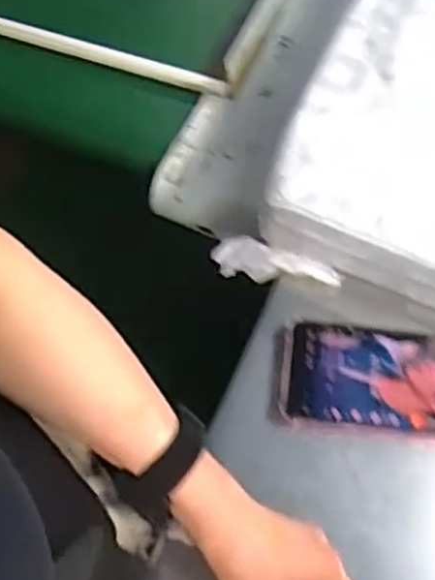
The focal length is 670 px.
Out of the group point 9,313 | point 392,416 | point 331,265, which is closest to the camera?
point 9,313

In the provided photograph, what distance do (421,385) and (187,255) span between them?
32.8cm

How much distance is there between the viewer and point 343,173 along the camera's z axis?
0.52 m

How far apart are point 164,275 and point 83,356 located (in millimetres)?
393

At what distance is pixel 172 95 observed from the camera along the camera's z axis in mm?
744

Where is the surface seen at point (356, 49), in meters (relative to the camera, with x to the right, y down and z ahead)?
(0.128, -0.222, 0.585)

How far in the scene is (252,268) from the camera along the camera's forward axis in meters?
0.58

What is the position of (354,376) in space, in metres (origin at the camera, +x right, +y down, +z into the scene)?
(0.103, 0.063, 0.512)

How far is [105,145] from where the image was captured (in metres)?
0.74

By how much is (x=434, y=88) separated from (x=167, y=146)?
0.29 metres

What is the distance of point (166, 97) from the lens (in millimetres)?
743

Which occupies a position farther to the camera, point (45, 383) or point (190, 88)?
point (190, 88)

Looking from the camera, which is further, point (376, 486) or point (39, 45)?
point (39, 45)

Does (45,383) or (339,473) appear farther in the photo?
(339,473)

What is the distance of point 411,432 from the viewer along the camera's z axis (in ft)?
1.65

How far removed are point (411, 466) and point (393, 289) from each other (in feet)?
0.44

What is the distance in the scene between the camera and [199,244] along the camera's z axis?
0.75m

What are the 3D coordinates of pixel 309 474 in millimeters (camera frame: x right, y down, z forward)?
(68, 131, 512)

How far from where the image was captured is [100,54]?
2.491 ft

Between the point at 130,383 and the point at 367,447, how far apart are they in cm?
20.8

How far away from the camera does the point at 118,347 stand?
39.5 centimetres

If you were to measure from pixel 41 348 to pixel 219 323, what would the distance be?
405 mm

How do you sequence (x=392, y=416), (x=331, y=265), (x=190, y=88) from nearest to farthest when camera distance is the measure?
(x=392, y=416) < (x=331, y=265) < (x=190, y=88)
